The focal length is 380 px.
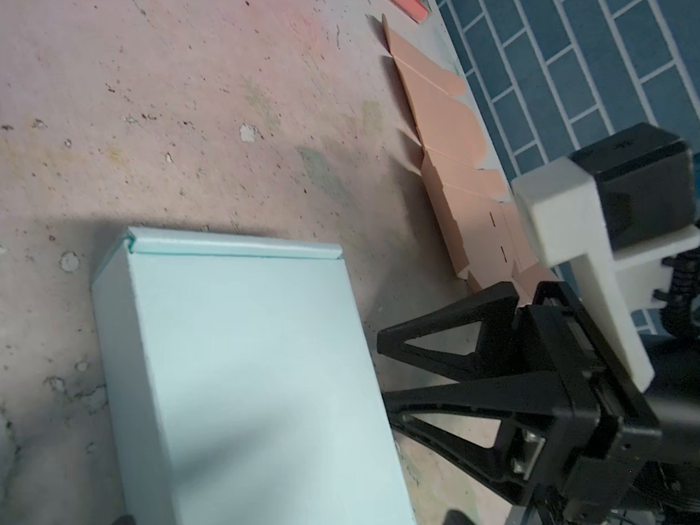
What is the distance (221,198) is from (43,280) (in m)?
0.093

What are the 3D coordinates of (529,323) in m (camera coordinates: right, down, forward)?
(0.090, 0.031, 0.211)

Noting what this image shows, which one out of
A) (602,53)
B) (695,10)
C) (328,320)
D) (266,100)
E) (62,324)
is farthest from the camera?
(602,53)

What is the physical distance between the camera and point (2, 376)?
0.099 metres

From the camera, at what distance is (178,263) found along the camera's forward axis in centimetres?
11.6

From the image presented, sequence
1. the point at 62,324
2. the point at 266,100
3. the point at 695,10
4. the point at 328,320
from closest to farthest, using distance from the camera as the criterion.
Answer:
1. the point at 62,324
2. the point at 328,320
3. the point at 266,100
4. the point at 695,10

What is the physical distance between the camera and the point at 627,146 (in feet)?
0.521

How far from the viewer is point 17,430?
0.097 m

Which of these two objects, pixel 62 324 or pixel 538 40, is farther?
pixel 538 40

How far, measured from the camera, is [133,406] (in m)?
0.103

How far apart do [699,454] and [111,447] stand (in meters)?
0.244

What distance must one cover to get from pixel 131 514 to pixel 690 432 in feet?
0.746

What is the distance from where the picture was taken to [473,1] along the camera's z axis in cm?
74.8

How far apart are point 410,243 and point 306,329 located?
0.208 metres

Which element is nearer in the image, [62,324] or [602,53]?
[62,324]

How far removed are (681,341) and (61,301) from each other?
267 mm

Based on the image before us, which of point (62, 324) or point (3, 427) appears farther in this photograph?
point (62, 324)

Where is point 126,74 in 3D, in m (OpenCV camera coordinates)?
(-0.107, -0.083, 0.176)

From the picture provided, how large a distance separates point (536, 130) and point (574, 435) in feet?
2.117

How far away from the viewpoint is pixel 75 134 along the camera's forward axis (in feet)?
0.478

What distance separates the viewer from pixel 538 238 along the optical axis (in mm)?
165

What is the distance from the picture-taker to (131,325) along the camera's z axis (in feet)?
0.339

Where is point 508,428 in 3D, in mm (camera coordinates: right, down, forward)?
(73, 74, 185)
